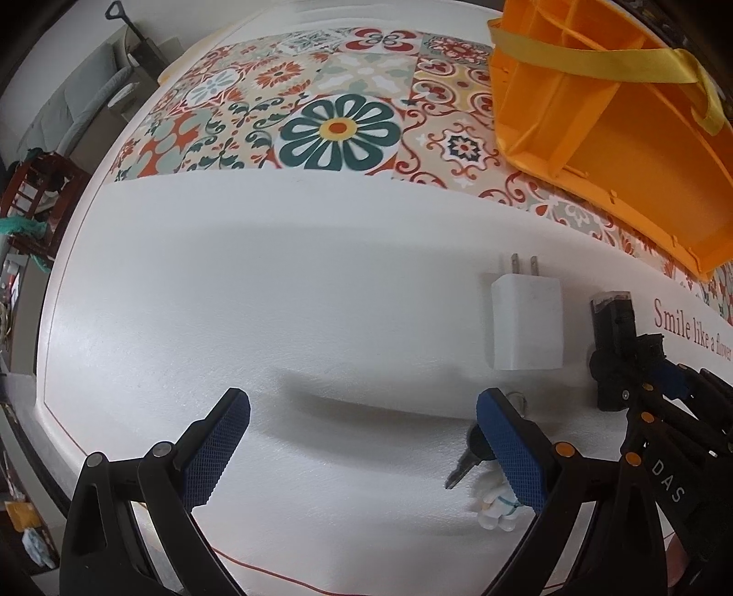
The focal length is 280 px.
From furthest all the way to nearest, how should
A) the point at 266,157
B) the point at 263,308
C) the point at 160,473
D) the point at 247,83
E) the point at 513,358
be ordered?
1. the point at 247,83
2. the point at 266,157
3. the point at 263,308
4. the point at 513,358
5. the point at 160,473

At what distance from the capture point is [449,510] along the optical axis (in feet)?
0.389

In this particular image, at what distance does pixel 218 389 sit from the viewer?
0.140m

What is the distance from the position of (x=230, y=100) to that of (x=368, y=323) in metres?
0.261

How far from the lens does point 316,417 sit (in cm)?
13.4

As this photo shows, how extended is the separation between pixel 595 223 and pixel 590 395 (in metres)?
0.124

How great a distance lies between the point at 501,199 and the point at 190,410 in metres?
0.233

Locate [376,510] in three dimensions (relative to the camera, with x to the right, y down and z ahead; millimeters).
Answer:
(7, 104, 122)

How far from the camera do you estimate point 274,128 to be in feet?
0.591

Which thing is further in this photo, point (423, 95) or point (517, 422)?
point (423, 95)

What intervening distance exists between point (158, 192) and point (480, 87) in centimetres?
30.3

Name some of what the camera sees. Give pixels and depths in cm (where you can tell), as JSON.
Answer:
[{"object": "orange divided organizer box", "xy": [619, 115]}, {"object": "thin red cord", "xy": [284, 578]}, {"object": "tablecloth", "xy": [339, 133], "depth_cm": 17.3}, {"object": "small white figurine", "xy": [496, 504], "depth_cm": 10.5}, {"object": "white wall charger", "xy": [527, 326], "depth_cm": 11.6}]

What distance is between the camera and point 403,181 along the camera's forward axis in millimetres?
161

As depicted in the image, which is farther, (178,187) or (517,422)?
(178,187)

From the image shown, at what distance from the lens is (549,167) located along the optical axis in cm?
13.9

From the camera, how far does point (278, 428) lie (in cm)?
13.4

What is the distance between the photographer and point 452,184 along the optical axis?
0.159m

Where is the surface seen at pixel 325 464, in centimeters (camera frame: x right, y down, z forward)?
(-1.9, 7.8, 12.9)
